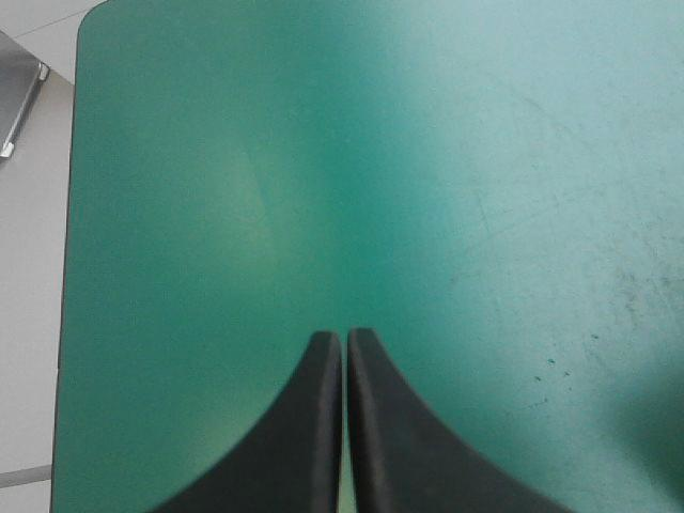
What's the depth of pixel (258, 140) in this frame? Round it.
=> 44 centimetres
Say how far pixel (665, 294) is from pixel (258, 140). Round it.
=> 31 centimetres
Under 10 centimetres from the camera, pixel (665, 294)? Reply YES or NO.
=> NO
